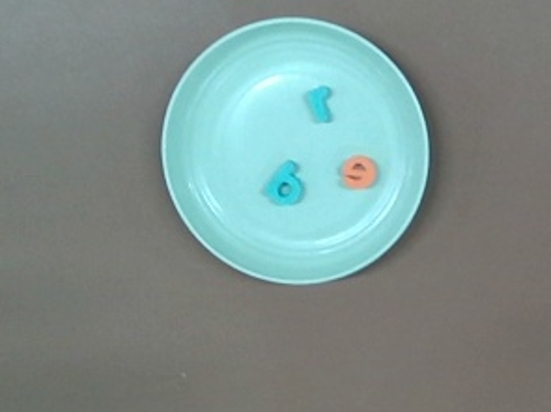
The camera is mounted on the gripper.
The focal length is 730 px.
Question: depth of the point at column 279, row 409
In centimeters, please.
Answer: 60.9 cm

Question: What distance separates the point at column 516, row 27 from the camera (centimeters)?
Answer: 51.8 cm

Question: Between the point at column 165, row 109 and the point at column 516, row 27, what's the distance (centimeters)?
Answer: 27.5 cm

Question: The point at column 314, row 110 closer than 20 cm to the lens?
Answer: no

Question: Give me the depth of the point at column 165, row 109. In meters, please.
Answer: 0.581 m

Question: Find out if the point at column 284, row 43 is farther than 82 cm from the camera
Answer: no

